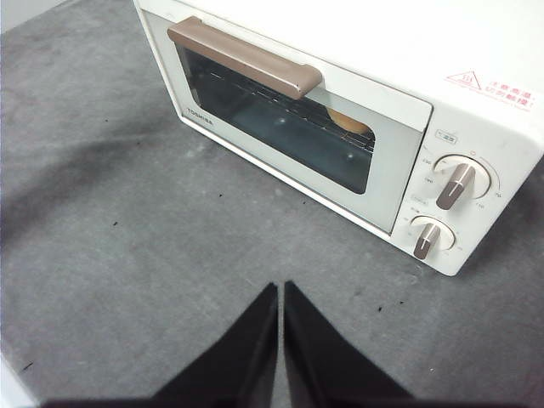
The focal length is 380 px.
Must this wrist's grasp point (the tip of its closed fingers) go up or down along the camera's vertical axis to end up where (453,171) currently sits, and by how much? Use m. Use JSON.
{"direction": "up", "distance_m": 0.051}

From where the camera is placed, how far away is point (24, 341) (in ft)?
1.191

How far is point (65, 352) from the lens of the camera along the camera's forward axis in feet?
1.165

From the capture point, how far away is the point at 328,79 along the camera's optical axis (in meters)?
0.272

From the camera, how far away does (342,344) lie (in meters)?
0.084

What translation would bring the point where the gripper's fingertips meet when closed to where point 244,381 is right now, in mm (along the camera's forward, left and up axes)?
(-52, 7, -3)

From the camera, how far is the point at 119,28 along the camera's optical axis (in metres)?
0.664

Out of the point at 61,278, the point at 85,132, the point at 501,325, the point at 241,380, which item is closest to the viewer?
the point at 241,380

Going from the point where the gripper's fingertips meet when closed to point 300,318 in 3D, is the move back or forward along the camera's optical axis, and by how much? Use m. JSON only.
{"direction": "back", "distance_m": 0.028}

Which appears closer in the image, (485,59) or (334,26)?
(485,59)

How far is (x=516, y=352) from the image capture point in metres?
0.332

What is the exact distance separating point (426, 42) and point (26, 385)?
42.7 cm

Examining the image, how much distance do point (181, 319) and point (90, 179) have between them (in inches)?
8.80

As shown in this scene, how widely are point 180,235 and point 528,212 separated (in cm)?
37.3

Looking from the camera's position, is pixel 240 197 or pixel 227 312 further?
pixel 240 197

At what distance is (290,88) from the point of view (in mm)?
264

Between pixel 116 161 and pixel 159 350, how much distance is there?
0.252m

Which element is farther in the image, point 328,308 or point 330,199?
point 330,199

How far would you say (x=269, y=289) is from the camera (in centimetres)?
11.3

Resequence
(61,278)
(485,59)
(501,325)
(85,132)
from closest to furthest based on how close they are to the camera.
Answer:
(485,59), (501,325), (61,278), (85,132)

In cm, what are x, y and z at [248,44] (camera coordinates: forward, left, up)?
(29.6, 2.3, 12.2)

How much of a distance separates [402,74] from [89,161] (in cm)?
40.6

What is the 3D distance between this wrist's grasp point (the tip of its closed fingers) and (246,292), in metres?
0.264

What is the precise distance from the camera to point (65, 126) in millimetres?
532

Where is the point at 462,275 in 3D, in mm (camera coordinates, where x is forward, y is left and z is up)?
(374, -179, -71)

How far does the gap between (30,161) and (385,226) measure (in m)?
0.449

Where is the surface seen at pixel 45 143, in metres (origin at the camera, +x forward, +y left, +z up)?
(0.514, 0.311, 0.080)
